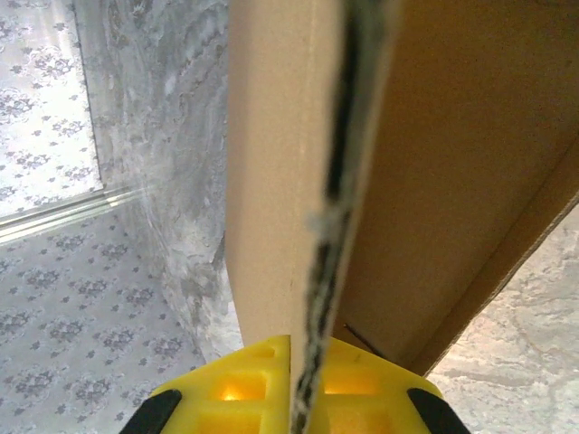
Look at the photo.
d_depth(point (134, 241), point (371, 236)): 48.6 centimeters
d_depth(point (48, 71), point (551, 278)): 38.7 centimeters
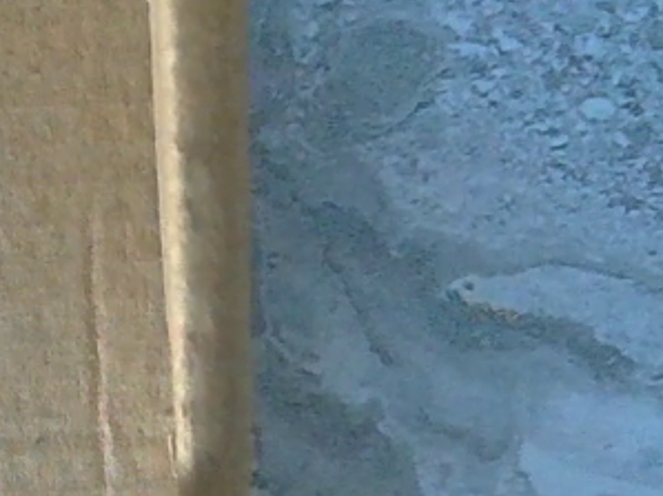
d_depth(point (528, 153), point (185, 264)): 4.5 centimeters
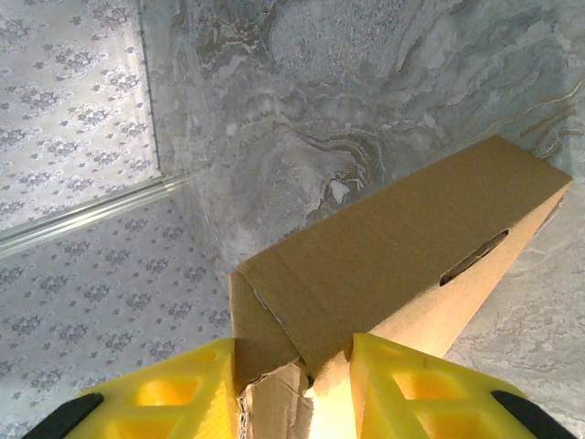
d_depth(point (241, 130), point (493, 37)): 23.5 centimeters
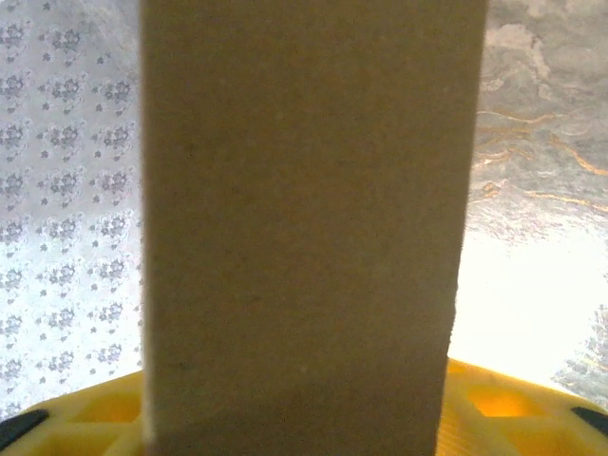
d_depth(point (35, 216), point (161, 176)): 63.6 centimeters
